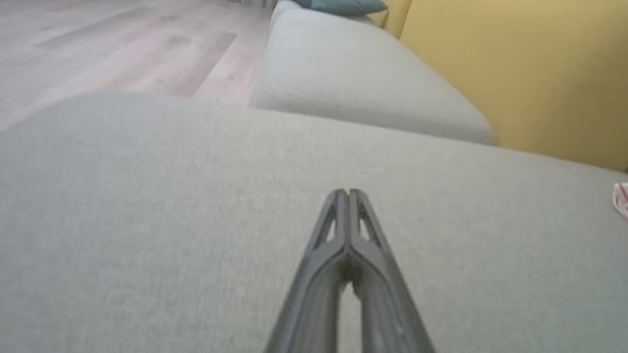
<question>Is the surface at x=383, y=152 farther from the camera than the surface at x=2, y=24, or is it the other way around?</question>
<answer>The surface at x=2, y=24.</answer>
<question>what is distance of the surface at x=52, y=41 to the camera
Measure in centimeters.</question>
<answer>148.3 centimeters.</answer>
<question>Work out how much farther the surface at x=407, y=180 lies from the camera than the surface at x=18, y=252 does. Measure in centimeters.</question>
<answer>13.4 centimeters.</answer>
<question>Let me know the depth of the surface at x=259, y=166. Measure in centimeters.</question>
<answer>32.7 centimeters.</answer>
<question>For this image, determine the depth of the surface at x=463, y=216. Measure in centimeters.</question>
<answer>31.1 centimeters.</answer>
